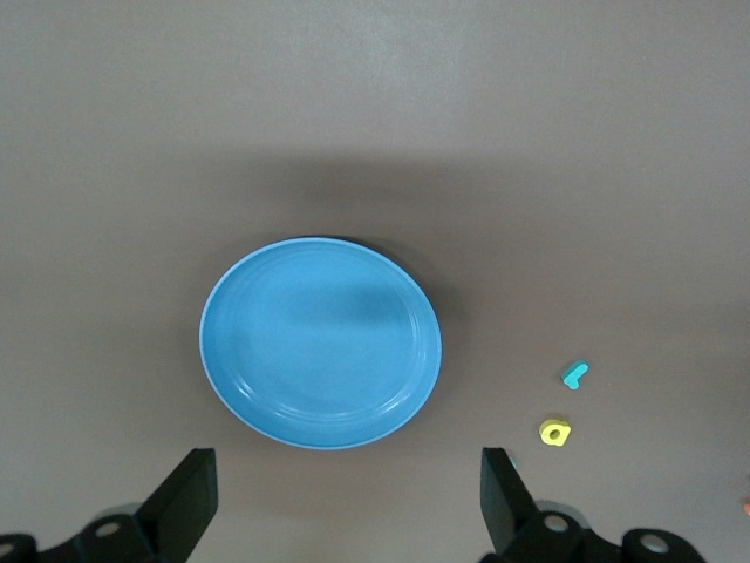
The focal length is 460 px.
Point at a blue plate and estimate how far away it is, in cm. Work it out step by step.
Location: (321, 346)
Opposite edges: (200, 343), (440, 343)
Size in pixels = 440 − 200 = 240 px
Actual size ≈ 19.6 cm
Distance from the camera = focal length × actual size ÷ size in pixels = 460 × 19.6 ÷ 240 = 37.6 cm
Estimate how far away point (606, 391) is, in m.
0.418
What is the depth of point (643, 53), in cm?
31.2
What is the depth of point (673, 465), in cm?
45.2
